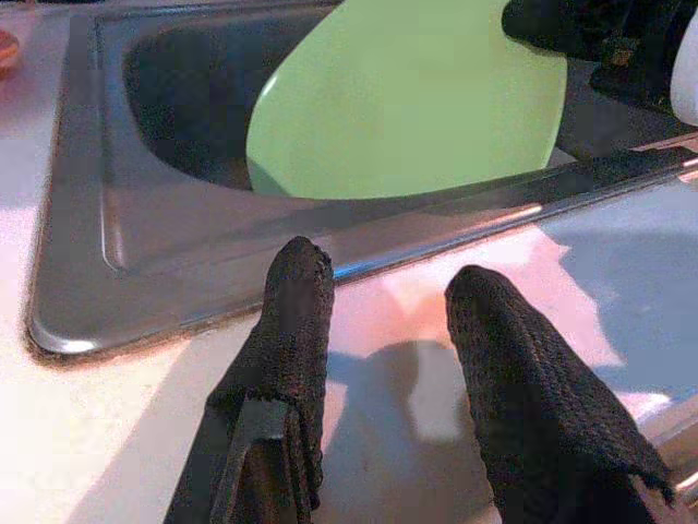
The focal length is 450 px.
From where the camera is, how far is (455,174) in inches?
8.85

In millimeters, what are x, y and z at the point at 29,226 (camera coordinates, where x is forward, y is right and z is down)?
(159, -117, -15)

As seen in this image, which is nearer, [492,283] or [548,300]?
[492,283]

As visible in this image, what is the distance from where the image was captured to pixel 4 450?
10.1 centimetres

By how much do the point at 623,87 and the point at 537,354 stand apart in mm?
169

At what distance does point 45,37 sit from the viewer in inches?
13.13

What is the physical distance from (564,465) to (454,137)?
20.0 centimetres

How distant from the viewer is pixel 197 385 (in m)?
0.111

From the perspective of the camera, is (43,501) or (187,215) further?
(187,215)

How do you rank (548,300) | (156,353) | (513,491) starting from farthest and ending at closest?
(548,300), (156,353), (513,491)

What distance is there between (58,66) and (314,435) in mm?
334

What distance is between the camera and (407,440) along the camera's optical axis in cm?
10.7

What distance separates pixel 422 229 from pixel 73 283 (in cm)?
11.4

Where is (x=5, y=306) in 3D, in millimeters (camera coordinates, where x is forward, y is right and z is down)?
(131, -103, 12)

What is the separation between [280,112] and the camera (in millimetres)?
329

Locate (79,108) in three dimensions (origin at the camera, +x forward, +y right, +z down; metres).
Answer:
(0.239, -0.150, -0.087)

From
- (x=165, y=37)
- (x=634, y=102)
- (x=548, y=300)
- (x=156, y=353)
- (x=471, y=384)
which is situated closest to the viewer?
(x=471, y=384)

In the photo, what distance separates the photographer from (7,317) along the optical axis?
127mm

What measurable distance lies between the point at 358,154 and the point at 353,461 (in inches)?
8.12

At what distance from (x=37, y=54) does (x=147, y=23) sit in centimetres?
10.1

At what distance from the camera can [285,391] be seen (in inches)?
2.45

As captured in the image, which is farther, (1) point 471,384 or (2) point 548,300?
(2) point 548,300

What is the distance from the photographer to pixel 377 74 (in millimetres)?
277
